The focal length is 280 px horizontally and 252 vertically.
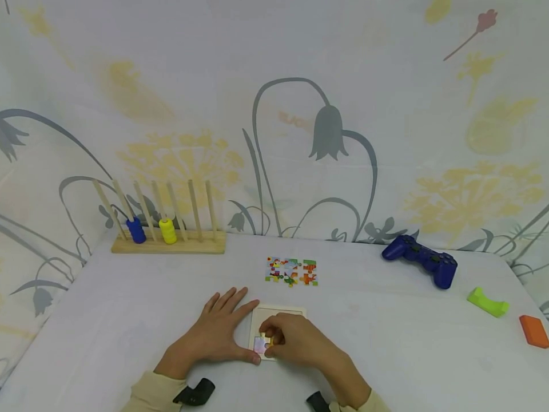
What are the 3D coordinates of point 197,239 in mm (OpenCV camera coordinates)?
(-186, 89, 661)

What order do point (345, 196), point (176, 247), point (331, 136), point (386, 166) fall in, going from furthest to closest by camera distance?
point (176, 247), point (345, 196), point (386, 166), point (331, 136)

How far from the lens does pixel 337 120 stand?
441mm

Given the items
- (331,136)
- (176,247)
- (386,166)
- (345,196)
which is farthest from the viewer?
(176,247)

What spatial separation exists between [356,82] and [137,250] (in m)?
0.592

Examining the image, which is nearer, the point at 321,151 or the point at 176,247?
the point at 321,151

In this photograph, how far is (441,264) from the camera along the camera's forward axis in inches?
24.55

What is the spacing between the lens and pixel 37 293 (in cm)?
47.2

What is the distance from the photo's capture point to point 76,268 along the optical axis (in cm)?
57.6

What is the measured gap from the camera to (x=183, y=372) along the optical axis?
0.420 metres

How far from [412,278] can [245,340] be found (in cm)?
39.7

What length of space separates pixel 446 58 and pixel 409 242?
434 mm

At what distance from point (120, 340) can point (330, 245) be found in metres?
0.499

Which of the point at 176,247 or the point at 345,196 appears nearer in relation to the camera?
the point at 345,196

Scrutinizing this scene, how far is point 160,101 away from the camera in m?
0.415

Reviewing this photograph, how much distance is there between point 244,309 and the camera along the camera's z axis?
0.544m

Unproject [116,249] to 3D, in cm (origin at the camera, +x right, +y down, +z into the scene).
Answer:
(-37.0, 11.2, 63.4)

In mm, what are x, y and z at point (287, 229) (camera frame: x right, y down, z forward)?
(32, 64, 682)

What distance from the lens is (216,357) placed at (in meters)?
0.456

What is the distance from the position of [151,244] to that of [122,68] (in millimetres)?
424

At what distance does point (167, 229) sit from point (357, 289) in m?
0.446

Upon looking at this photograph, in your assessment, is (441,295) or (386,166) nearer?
(386,166)

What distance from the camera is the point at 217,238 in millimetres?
667
